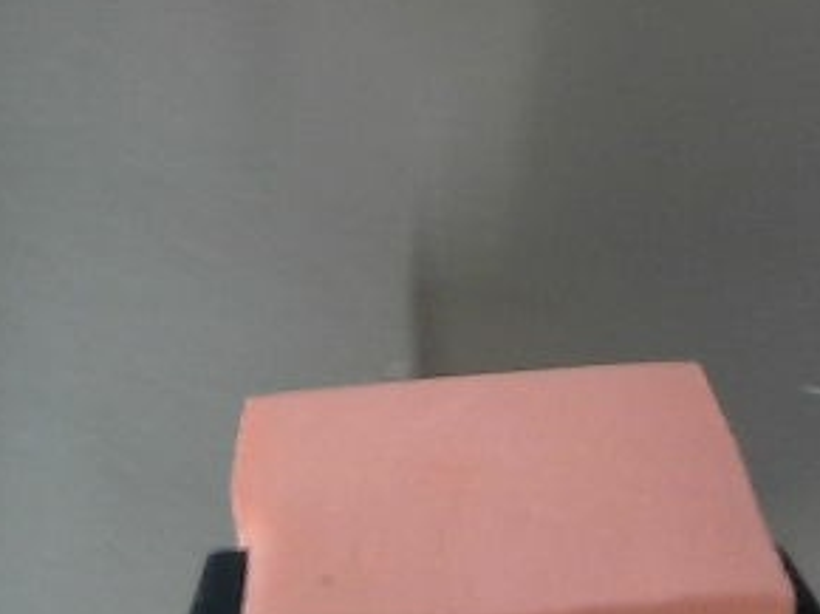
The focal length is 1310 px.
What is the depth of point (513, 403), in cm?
16.8
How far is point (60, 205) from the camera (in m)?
0.224
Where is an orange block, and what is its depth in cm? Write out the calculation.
Position in the image: (518, 595)
Edges: (247, 594), (790, 594)
Size in the image = 790 − 247 = 543 px
Real size ≈ 5.6 cm
Depth = focal length × real size / size in the image = 1310 × 5.6 / 543 = 13.5 cm
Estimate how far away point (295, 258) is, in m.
0.225
